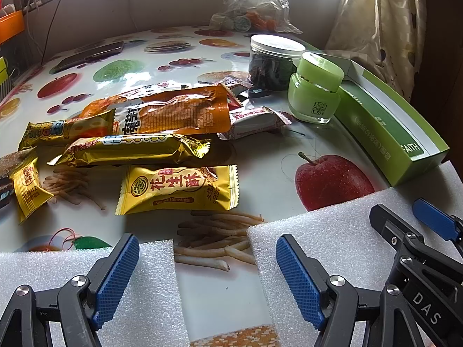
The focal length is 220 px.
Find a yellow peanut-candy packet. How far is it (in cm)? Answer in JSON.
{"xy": [169, 188], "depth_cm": 13.1}
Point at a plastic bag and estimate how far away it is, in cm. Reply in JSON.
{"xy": [256, 6], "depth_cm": 40.4}
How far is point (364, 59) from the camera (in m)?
0.479
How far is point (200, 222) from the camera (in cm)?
13.7
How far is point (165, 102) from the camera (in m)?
0.183
